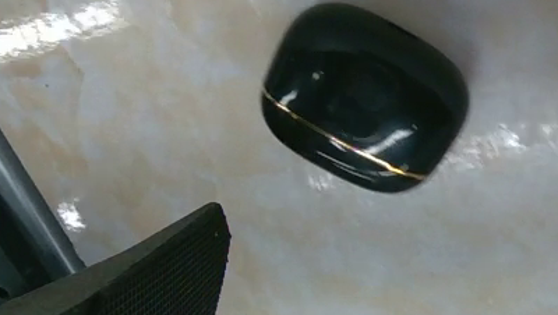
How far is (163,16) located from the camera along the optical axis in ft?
0.609

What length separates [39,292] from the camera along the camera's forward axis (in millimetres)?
103

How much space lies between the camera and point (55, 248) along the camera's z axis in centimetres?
25.2

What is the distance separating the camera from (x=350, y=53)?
0.148 m

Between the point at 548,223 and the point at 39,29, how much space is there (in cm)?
16.9

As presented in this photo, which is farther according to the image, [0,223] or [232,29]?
[0,223]

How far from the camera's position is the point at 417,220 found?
0.629ft

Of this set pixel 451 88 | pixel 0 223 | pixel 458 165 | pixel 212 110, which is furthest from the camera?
pixel 0 223

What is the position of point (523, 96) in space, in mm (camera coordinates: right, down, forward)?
(68, -17, 159)

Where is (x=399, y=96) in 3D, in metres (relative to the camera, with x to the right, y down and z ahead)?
(0.030, -0.015, 0.148)

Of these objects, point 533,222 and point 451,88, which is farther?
point 533,222

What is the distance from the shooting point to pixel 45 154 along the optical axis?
9.08 inches

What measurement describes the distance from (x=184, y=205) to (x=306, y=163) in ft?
0.166

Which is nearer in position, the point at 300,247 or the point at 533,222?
the point at 533,222

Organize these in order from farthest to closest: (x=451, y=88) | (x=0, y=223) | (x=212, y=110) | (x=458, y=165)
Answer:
1. (x=0, y=223)
2. (x=212, y=110)
3. (x=458, y=165)
4. (x=451, y=88)

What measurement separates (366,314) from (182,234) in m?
0.113

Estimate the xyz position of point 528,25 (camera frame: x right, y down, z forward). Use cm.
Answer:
(6.5, -3.5, 14.9)

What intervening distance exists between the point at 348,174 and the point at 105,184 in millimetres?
102

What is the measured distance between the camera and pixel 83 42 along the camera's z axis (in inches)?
7.88

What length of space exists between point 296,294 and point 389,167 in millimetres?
87

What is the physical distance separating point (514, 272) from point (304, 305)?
7.9 centimetres

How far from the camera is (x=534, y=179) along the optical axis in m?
0.170

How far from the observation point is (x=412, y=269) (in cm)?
20.3
